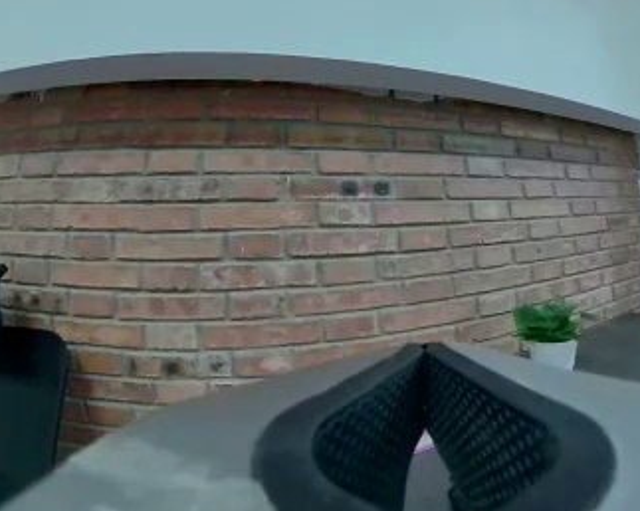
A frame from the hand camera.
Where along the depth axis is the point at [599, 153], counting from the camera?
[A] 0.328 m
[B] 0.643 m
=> [B]
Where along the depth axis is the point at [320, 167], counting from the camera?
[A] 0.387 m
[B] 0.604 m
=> [B]
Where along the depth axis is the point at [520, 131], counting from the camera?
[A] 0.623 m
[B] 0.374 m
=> [A]
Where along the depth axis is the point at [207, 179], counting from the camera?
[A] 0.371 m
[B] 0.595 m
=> [B]
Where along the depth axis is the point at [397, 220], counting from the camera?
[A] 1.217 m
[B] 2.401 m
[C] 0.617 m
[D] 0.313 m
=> [C]
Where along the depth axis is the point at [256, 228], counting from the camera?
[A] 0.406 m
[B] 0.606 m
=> [B]
